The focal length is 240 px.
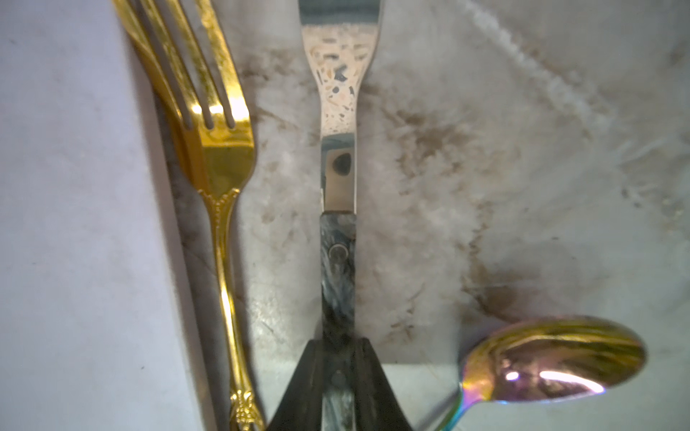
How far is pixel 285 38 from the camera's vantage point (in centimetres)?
7.4

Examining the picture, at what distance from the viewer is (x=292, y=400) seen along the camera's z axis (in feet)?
0.210

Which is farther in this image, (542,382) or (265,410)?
(265,410)

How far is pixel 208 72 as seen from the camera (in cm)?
7.4

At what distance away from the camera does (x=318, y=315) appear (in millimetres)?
93

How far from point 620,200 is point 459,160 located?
0.186ft

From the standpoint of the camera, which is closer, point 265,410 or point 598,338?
point 598,338

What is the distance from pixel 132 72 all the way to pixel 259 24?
0.042m

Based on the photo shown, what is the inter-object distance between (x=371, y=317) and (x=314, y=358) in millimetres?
25

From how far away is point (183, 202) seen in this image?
0.085 meters

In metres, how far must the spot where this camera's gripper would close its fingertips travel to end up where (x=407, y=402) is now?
0.036

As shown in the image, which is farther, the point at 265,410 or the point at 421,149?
the point at 265,410

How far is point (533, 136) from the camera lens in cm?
7.8

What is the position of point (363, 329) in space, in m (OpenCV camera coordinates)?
(0.009, 0.042, 0.094)

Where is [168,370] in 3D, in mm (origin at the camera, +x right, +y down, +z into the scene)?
(-69, 59, 97)

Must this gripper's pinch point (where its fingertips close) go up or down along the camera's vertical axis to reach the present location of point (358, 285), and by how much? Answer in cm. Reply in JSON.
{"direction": "up", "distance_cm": 2.6}

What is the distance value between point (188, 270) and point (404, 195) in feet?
0.272

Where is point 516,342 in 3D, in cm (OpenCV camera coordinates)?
(6.0, 4.1, 8.2)

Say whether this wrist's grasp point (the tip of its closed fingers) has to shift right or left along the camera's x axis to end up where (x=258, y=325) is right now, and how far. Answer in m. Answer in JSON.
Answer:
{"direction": "left", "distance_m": 0.033}

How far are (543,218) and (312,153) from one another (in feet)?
0.269

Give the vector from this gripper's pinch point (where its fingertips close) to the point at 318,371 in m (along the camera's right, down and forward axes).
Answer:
(-0.007, -0.005, -0.020)

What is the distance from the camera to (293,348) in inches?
3.79

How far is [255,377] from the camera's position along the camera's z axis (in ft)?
0.326

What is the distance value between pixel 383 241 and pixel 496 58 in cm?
6.4

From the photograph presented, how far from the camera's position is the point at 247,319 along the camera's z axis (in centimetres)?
9.4
